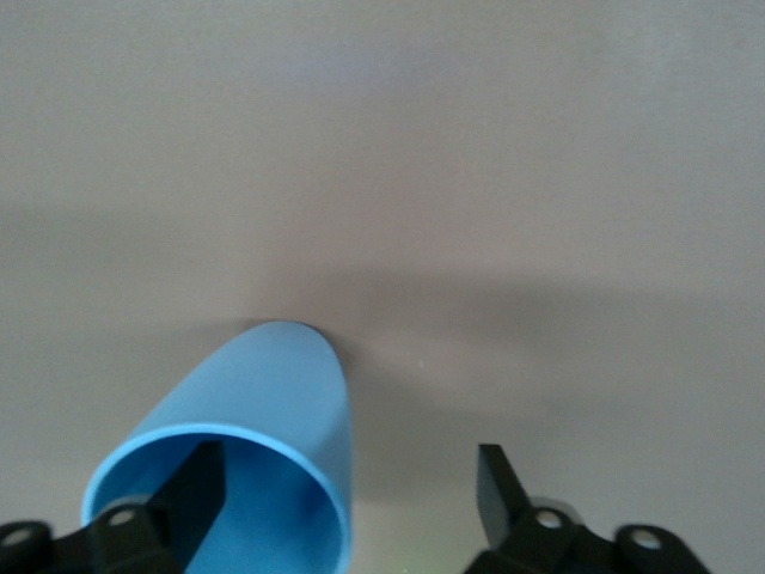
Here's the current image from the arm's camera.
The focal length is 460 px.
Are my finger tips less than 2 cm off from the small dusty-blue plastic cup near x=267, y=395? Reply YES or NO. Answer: NO
